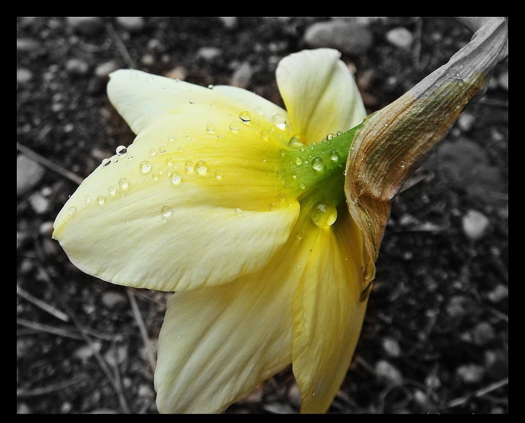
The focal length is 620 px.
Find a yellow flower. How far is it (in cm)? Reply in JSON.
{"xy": [232, 230], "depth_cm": 9.8}
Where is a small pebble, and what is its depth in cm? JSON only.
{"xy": [86, 24], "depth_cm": 17.8}
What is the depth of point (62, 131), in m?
0.172
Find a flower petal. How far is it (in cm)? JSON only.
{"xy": [196, 199], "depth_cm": 9.9}
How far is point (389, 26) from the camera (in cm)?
17.9
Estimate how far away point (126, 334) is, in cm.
16.1
